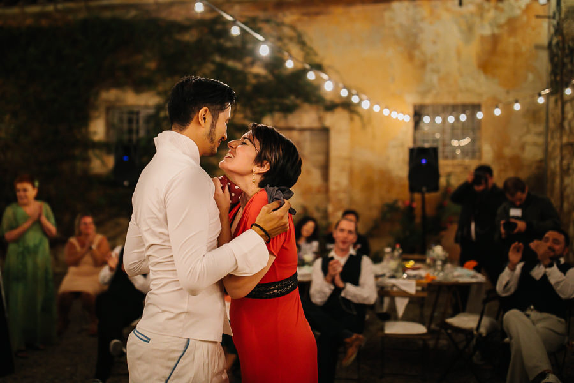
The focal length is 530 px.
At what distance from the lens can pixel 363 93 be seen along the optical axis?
28.8 feet

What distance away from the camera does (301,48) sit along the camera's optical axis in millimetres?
8953

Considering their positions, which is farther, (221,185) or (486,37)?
(486,37)

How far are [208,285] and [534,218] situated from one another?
491cm

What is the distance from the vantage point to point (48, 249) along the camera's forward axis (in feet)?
17.3

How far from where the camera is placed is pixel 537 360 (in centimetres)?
347

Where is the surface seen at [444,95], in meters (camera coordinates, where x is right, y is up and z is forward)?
(2.57, 1.57, 8.69)

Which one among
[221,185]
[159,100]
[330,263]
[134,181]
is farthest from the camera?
[159,100]

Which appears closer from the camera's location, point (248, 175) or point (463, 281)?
point (248, 175)

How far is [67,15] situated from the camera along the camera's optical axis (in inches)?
372

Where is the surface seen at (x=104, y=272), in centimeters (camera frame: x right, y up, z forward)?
(-170, -76, 496)

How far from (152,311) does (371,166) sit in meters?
7.40

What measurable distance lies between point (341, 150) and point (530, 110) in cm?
304

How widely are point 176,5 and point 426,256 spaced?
648 centimetres

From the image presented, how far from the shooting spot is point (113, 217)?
920cm

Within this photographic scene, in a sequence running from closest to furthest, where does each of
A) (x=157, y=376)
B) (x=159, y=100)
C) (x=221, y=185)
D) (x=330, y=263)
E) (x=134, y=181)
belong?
(x=157, y=376)
(x=221, y=185)
(x=330, y=263)
(x=134, y=181)
(x=159, y=100)

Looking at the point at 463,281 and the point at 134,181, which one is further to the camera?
the point at 134,181

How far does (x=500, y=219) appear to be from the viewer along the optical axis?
586 centimetres

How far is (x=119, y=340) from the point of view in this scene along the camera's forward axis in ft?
13.0

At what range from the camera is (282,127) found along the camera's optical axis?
902 cm

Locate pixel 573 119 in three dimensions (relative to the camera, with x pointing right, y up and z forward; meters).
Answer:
(3.68, 0.93, 6.84)

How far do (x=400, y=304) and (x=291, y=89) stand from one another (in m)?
5.26

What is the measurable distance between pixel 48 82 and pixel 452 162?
705 cm
